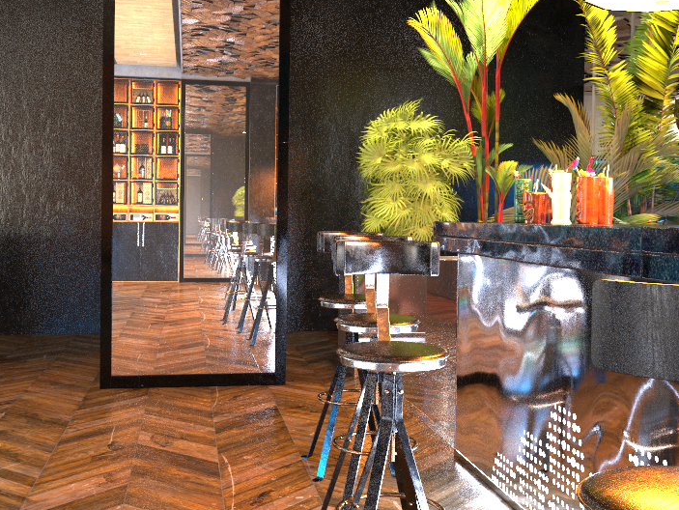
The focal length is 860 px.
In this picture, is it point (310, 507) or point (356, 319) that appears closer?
point (356, 319)

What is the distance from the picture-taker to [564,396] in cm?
304

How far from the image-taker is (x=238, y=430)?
4742mm

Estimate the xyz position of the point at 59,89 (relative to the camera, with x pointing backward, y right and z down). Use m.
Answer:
(-8.30, -2.71, -1.61)

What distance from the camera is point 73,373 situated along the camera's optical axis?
20.9 ft

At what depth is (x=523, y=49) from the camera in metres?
9.11

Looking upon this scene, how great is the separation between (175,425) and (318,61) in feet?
16.2

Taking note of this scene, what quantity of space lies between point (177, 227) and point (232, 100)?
949mm

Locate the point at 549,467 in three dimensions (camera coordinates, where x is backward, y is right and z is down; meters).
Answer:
(-3.17, 0.77, 0.78)

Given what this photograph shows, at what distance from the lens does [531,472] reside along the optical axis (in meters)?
3.33

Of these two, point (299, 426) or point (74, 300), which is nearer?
point (299, 426)

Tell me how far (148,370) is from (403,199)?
2.13m

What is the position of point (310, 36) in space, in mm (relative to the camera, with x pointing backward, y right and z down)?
(-8705, -296, -2235)

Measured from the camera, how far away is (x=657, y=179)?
670 centimetres

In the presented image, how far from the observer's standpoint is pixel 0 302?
27.3ft

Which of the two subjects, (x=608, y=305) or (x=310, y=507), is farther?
(x=310, y=507)

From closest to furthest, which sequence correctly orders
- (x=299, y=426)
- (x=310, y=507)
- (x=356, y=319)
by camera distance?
(x=356, y=319)
(x=310, y=507)
(x=299, y=426)

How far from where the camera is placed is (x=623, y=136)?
6.86m

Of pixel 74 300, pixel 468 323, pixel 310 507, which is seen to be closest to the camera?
pixel 310 507

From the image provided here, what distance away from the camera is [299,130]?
8735 millimetres

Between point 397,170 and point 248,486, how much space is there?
299 centimetres

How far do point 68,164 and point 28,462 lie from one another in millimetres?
4790

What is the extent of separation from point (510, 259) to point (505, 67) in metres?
6.28
